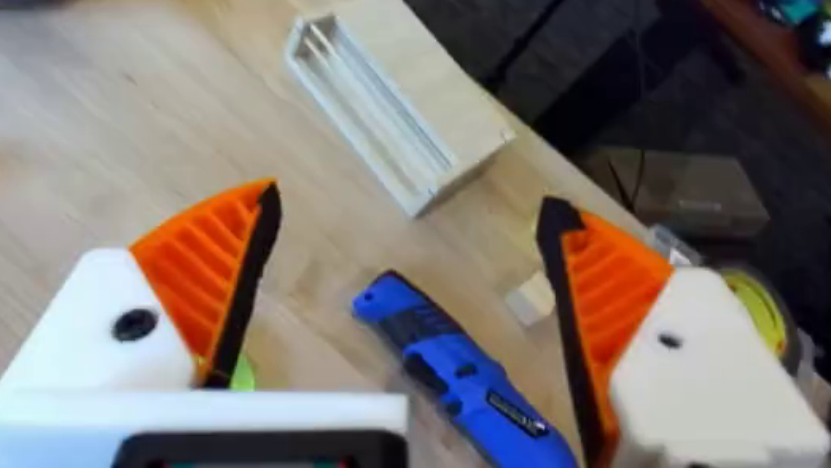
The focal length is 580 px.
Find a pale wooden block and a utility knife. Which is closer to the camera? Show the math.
Pale wooden block: pixel (390, 96), depth ~ 49.5 cm
Utility knife: pixel (462, 371), depth ~ 39.8 cm
Depths: 39.8 < 49.5
Closer: utility knife
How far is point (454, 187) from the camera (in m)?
0.497
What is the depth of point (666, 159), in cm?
199.5
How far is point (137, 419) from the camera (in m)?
0.109
